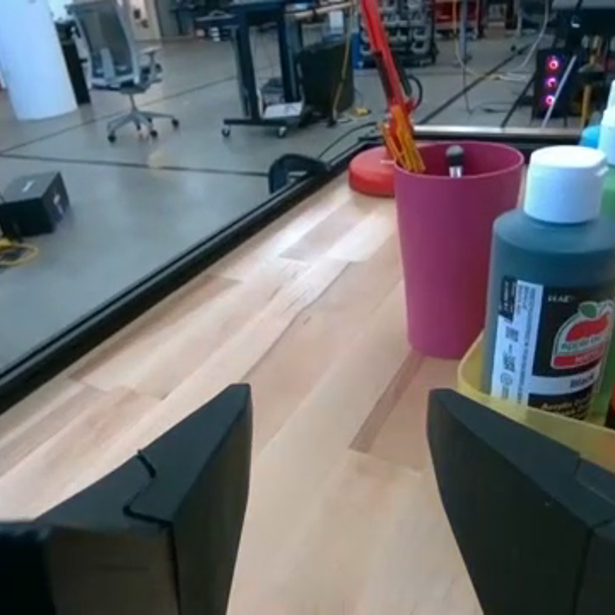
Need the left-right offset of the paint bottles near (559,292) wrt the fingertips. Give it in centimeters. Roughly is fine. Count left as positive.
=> -9
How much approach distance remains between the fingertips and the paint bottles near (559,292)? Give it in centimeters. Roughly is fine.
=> 10
